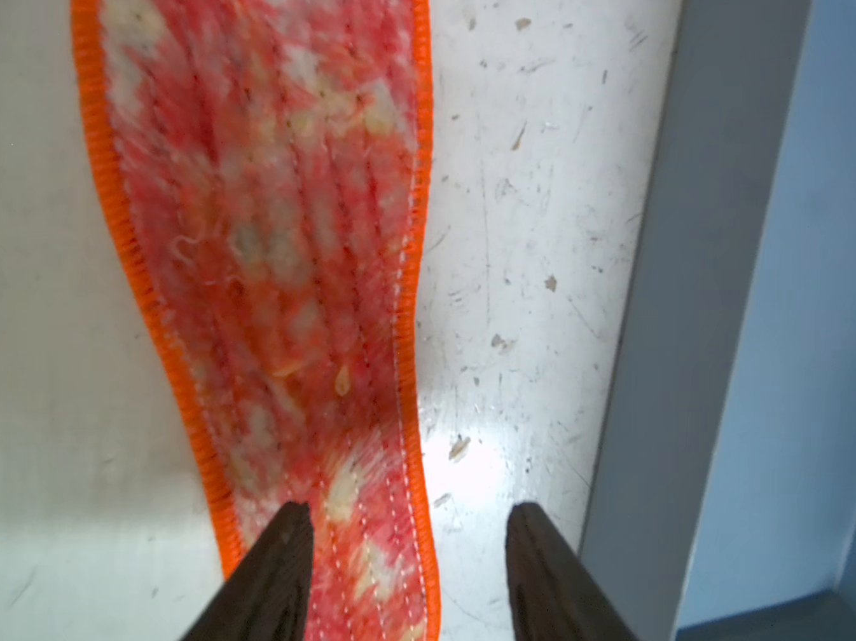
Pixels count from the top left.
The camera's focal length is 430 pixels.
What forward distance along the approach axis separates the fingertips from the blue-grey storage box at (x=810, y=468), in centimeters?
around 7.0 centimeters
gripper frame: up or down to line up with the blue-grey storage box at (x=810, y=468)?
down
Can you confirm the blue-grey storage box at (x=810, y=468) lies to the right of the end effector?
yes
